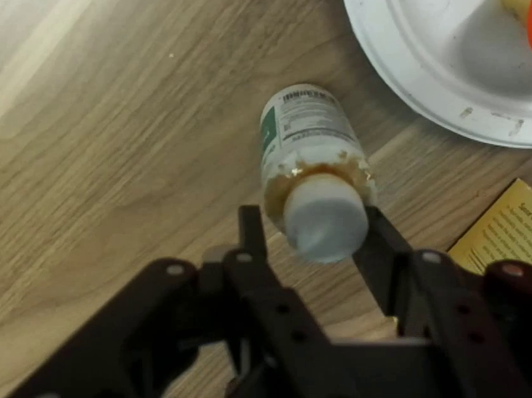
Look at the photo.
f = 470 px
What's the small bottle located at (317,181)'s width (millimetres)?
~39 millimetres
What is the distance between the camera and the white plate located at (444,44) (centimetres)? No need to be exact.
~21 centimetres
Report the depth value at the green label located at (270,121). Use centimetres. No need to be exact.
~21 centimetres
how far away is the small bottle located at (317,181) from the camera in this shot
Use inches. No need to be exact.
~6 inches
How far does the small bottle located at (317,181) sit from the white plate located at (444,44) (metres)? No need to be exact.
~0.11 metres
